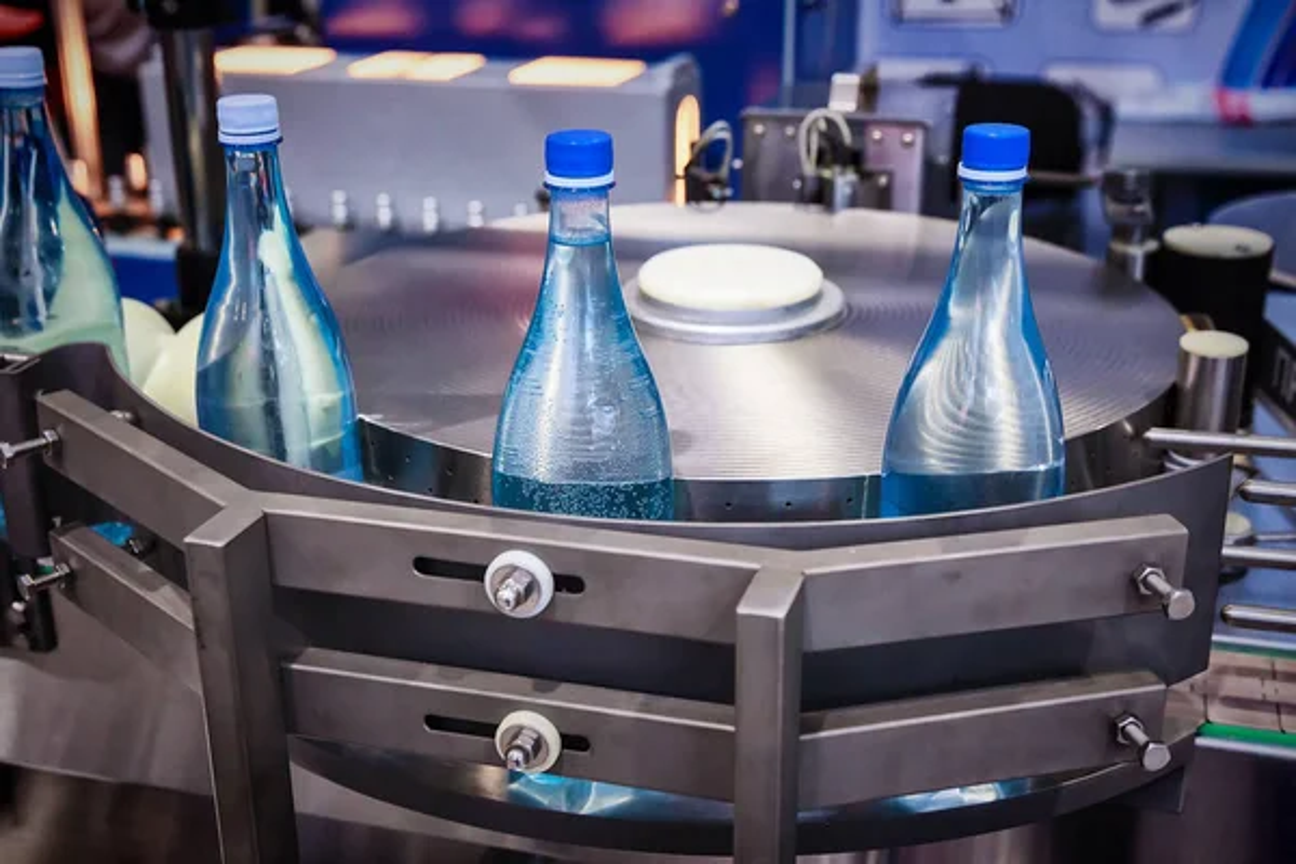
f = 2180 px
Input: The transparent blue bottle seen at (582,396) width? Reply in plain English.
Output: Roughly 66 millimeters.
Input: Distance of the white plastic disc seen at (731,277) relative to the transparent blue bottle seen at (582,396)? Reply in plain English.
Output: About 185 millimeters, straight-line.
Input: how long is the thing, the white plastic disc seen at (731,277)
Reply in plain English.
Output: About 92 millimeters.
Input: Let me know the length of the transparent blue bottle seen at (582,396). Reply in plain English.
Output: around 290 millimeters
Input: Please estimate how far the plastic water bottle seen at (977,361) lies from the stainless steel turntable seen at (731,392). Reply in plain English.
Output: ~129 millimeters
